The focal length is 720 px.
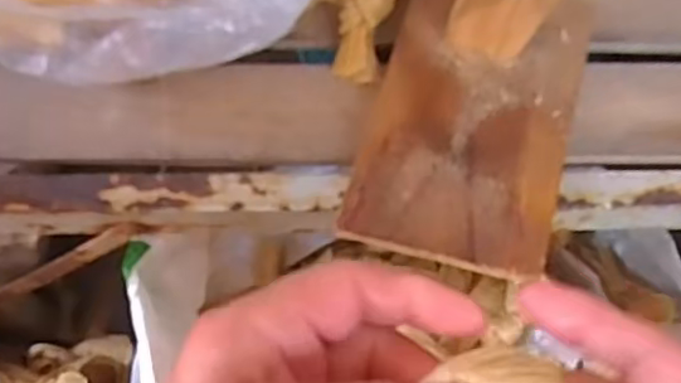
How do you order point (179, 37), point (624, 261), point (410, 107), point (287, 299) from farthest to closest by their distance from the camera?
point (624, 261) > point (410, 107) > point (179, 37) > point (287, 299)

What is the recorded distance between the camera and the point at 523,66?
390mm

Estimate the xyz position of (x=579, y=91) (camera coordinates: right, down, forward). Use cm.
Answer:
(12.8, -5.4, 38.8)

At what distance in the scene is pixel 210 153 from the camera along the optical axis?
37.8 centimetres

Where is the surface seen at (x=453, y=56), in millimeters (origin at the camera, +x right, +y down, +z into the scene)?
(61, -74, 391)

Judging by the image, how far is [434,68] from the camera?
0.39 m

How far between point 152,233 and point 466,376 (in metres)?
0.23

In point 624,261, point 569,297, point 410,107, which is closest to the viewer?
point 569,297

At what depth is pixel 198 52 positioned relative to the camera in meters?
0.35

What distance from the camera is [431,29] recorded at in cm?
39.6

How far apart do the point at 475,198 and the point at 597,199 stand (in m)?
0.07

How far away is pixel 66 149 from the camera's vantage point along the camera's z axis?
377mm

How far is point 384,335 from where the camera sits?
0.22 m

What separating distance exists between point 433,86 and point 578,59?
0.266ft

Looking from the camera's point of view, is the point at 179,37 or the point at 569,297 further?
the point at 179,37

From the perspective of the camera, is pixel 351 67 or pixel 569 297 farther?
pixel 351 67

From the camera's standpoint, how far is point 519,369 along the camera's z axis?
0.674 feet

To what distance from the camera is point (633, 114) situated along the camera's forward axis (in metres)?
0.39

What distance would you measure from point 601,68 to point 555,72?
27 millimetres

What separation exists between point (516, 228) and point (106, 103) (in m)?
0.22

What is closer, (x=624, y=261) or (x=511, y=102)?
(x=511, y=102)

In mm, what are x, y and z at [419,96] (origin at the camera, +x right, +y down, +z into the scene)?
(42, -51, 384)

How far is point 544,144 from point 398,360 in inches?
7.67
